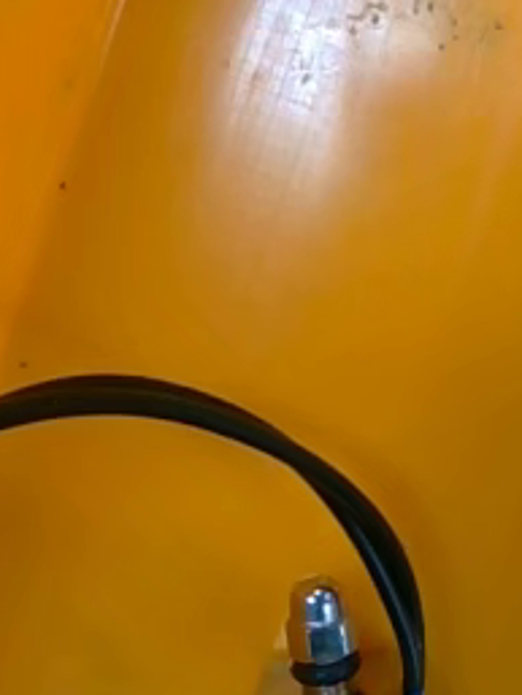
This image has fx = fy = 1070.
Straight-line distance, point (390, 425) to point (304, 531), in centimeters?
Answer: 1.3 cm
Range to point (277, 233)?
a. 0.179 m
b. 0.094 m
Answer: b. 0.094 m
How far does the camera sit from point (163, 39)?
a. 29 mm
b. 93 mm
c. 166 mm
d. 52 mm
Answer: b. 93 mm
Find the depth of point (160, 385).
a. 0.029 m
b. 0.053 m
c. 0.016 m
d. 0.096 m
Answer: d. 0.096 m
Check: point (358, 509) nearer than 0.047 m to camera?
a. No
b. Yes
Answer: a. No
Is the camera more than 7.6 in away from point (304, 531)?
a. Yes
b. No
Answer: b. No
